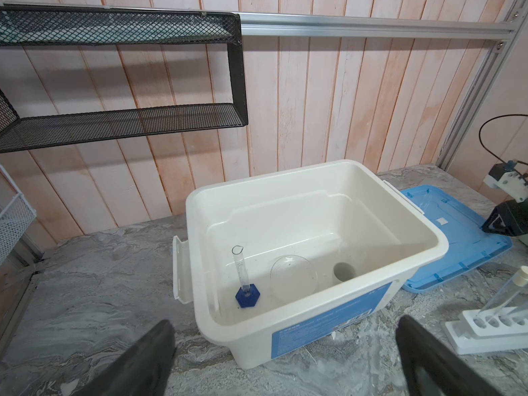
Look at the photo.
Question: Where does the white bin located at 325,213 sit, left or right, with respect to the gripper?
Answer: right

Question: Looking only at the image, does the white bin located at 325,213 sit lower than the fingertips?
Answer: no

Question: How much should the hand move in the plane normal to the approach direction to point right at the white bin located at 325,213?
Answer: right by 9.8 cm, down by 16.1 cm

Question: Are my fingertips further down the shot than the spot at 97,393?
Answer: no

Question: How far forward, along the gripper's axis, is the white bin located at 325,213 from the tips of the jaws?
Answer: approx. 37.5 cm

